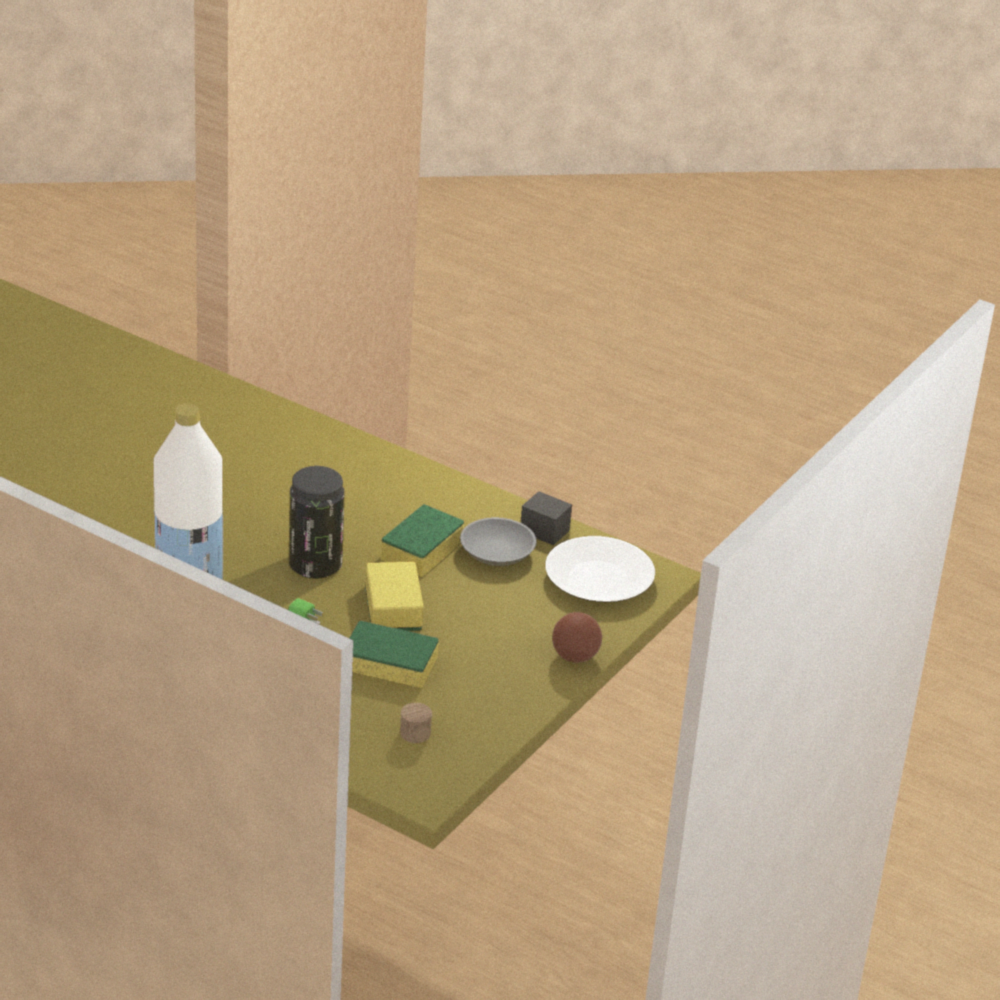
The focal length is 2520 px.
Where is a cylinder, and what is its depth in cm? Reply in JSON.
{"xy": [415, 722], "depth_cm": 317.2}
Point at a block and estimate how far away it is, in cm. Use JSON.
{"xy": [547, 517], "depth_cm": 354.5}
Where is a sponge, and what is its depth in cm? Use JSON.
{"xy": [423, 539], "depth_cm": 349.2}
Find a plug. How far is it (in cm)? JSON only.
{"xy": [305, 610], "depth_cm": 336.0}
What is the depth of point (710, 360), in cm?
551.3
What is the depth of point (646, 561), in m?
3.511
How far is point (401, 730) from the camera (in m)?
3.195
